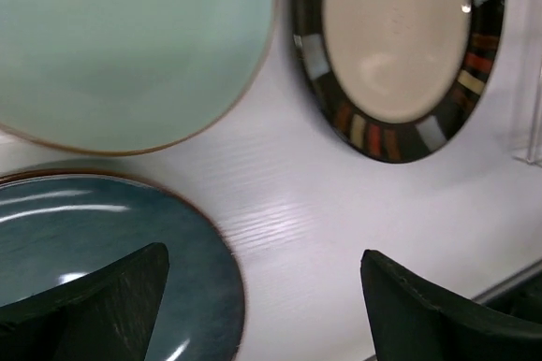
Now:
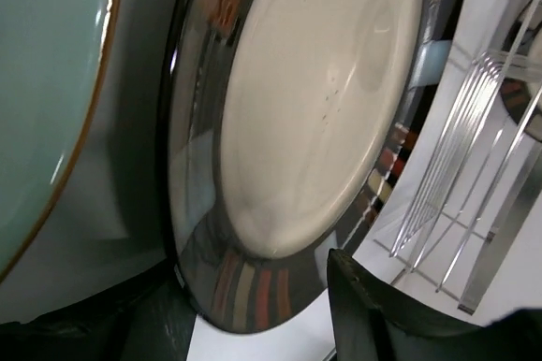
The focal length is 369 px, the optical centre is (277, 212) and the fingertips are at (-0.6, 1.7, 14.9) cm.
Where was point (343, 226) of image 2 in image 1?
[441, 113]
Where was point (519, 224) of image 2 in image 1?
out of view
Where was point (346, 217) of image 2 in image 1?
[442, 107]
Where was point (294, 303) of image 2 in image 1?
[405, 154]
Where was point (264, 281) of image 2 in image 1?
[374, 132]
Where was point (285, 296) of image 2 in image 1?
[394, 147]
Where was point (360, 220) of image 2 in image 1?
[457, 108]
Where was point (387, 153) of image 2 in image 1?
[472, 57]
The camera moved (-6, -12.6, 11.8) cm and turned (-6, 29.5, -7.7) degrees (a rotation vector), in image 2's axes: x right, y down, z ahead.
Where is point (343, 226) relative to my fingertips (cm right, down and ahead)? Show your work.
In image 1: (441, 113)
Lens distortion: small
With the camera's turn undone = (441, 113) rotated by (6, -29.5, 7.7) degrees = (257, 90)
Disparity in y = 90 - 226 = -136 px
Pixels from centre = 90 - 212 = -122 px
Depth = (focal length * move down - pixels from centre * move ahead) / disparity = (369 * (-12.6) - (-122) * 11.8) / (-136) = (-4649.4 - (-1439.6)) / (-136) = -3209.8 / (-136) = 23.6 cm
Right of the camera = (x - centre x) * depth / focal length = (343 - 277) * 23.6 / 369 = 4.2 cm
Down from the camera = (y - centre y) * depth / focal length = (226 - 212) * 23.6 / 369 = 0.9 cm
Offset = (right, down, depth) - fingertips = (4.2, 0.9, 23.6) - (-0.6, 1.7, 14.9) = (4.8, -0.8, 8.7) cm
Would the fingertips close on that exact spot? no
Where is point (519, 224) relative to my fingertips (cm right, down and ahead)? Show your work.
In image 1: out of view, so can't triangulate
Estimated depth ~ 28.8 cm
Right of the camera ~ 19.1 cm
Down from the camera ~ 1.0 cm
Offset = (right, down, depth) - fingertips = (19.1, 1.0, 28.8) - (-0.6, 1.7, 14.9) = (19.7, -0.7, 13.9) cm
Would the fingertips close on that exact spot? no
